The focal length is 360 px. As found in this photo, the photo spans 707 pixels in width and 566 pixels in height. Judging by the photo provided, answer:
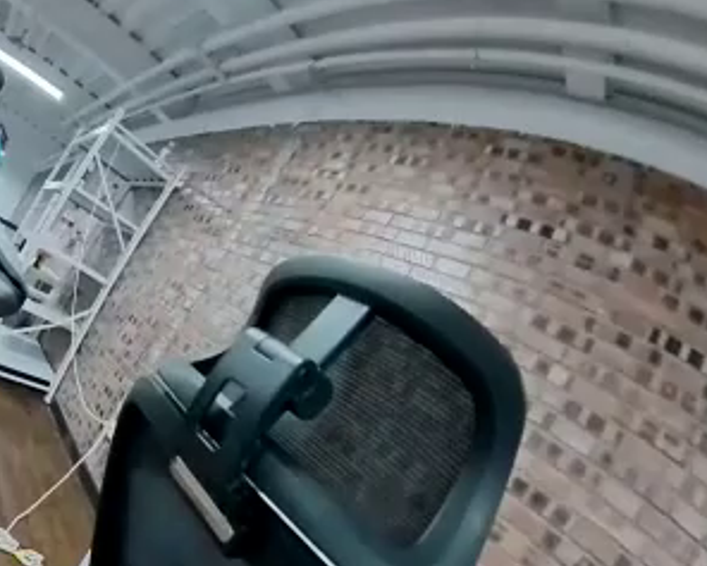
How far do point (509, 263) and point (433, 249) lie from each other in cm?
26.1

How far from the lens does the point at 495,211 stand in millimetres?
1378

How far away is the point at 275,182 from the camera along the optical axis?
195.3 cm

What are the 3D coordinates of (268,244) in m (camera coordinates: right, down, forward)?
(-0.385, -0.189, 1.727)

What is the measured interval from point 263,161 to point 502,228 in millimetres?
1362

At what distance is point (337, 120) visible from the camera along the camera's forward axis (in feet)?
6.630

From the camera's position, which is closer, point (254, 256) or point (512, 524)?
point (512, 524)

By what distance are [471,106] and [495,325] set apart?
1052 millimetres

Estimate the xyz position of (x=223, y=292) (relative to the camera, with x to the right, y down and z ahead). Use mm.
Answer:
(-609, 27, 1684)

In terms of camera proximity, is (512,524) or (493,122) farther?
(493,122)

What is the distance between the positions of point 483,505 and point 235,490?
0.164m

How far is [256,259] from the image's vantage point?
1706mm

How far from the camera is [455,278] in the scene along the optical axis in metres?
1.292

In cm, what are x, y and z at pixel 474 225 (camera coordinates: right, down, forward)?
(42.1, -20.5, 137.5)

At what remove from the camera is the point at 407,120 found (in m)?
1.804

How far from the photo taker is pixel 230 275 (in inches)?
67.85

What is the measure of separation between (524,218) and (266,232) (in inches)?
42.73

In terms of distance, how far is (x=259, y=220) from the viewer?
1.850 meters

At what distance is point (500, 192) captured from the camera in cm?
141.3

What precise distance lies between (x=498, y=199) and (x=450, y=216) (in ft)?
0.591
